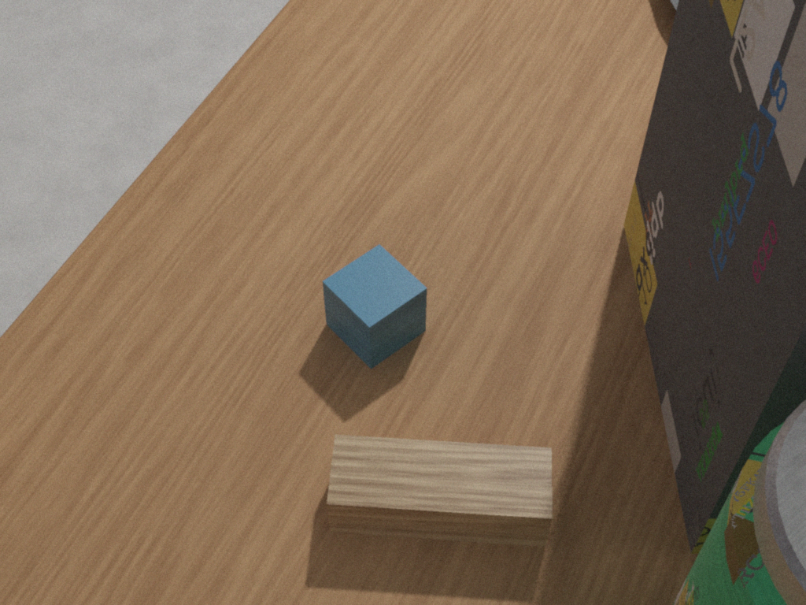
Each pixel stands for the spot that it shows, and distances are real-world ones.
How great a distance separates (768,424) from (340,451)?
14.9 centimetres

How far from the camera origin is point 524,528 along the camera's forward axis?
1.289 feet

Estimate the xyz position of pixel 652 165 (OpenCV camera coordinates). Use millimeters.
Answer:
(97, -53, 440)

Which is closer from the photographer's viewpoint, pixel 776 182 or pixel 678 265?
pixel 776 182

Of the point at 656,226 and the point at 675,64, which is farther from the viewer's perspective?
the point at 656,226

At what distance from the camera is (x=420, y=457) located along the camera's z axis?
39.9 cm

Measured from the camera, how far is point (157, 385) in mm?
443

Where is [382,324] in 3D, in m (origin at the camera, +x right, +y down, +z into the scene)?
(-0.008, 0.008, 0.430)

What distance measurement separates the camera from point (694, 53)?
14.88 inches

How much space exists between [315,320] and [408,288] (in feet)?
0.159

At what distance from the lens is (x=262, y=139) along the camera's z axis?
1.719 feet

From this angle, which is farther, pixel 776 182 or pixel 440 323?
pixel 440 323

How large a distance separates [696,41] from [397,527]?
0.642 ft

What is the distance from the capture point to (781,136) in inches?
11.81

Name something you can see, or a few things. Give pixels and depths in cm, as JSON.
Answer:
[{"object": "cube", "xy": [375, 306], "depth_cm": 43.1}]

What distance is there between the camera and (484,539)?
40.2 cm

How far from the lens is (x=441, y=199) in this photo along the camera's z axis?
502 mm

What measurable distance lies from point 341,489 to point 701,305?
13.8cm
